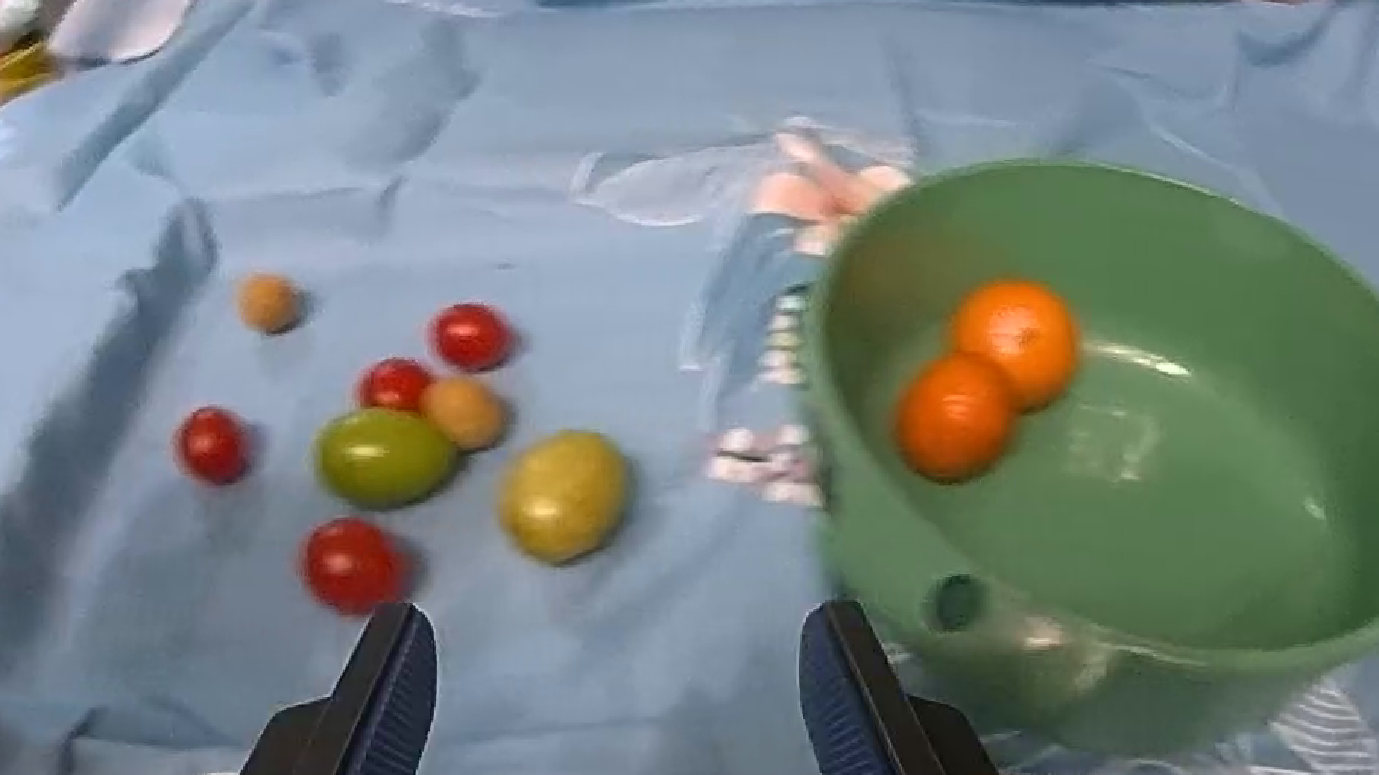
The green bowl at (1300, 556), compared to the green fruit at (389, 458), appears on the right side in the image.
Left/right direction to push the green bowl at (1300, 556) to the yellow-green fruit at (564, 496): left.
